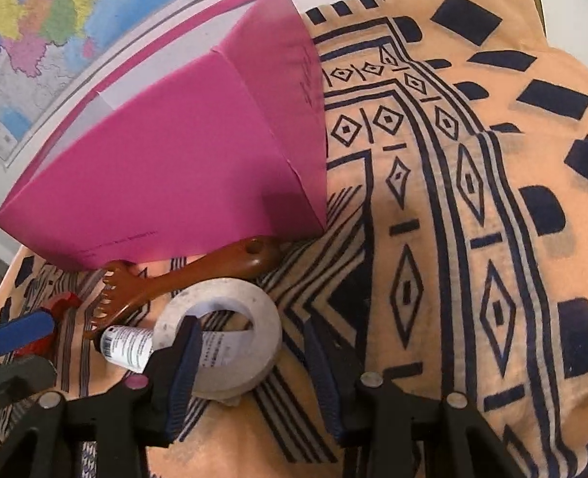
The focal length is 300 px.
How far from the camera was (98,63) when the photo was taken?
31.8 cm

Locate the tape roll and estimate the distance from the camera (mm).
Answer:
(222, 335), 133 mm

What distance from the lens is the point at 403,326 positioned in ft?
0.37

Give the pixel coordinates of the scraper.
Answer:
(176,284)

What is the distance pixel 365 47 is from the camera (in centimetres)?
26.8

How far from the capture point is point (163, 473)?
0.10 metres

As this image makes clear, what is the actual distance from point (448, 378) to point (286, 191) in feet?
0.34

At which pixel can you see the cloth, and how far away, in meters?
(481, 236), 0.119 meters

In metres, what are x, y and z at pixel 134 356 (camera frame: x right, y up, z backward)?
(-0.081, -0.061, -0.130)

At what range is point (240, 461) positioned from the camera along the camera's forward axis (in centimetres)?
9.8

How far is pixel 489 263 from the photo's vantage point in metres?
0.11

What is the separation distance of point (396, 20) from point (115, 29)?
0.35 m

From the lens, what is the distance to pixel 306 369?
4.58 inches

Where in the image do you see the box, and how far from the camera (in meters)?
[176, 173], 0.125 meters

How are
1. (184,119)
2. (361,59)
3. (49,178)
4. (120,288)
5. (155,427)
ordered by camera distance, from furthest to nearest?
(361,59)
(120,288)
(49,178)
(184,119)
(155,427)

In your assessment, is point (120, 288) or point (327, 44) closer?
point (120, 288)

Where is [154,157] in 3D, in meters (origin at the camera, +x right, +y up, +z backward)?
(-0.059, 0.036, -0.116)

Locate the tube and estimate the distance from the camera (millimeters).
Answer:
(127, 348), 133 millimeters

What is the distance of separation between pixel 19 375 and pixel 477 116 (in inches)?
11.76

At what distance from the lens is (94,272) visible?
0.23m

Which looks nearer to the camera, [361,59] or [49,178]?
[49,178]

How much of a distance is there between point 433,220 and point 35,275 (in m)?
0.45
